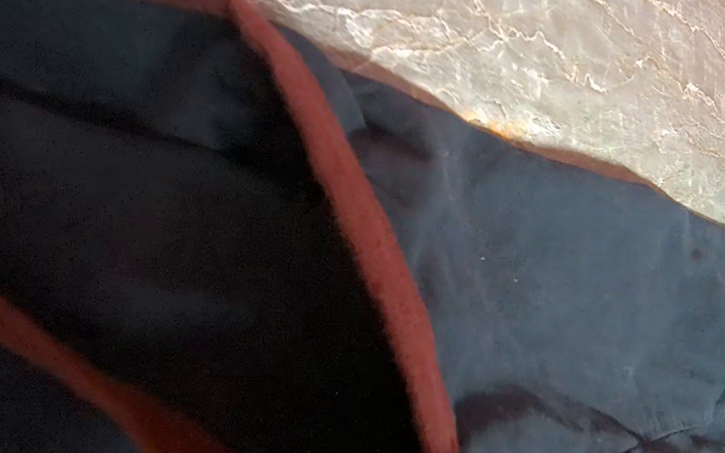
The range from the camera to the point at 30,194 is 0.11m.
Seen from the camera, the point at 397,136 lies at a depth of 0.15m.
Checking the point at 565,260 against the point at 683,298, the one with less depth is the point at 565,260.
